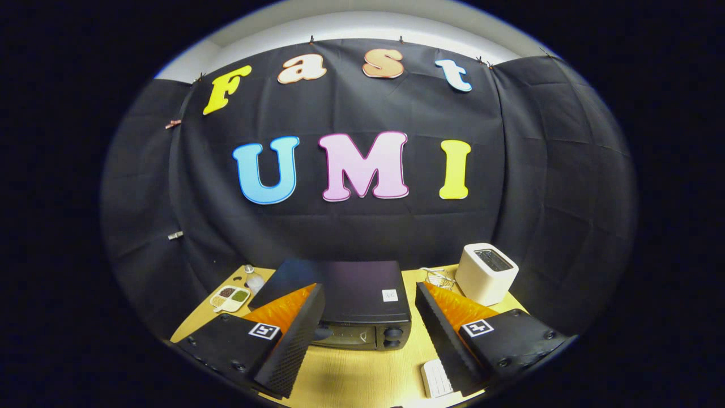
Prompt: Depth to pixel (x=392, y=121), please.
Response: It's roughly 70.8 centimeters from the lens.

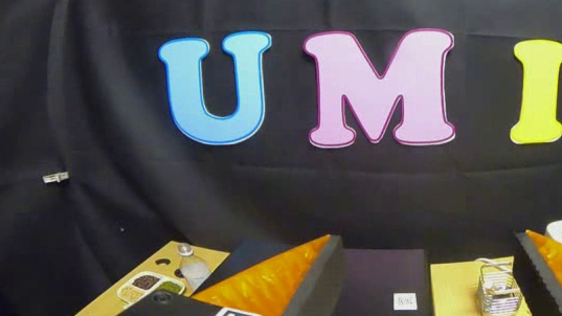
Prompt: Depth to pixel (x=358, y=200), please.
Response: It's roughly 84.4 centimeters from the lens.

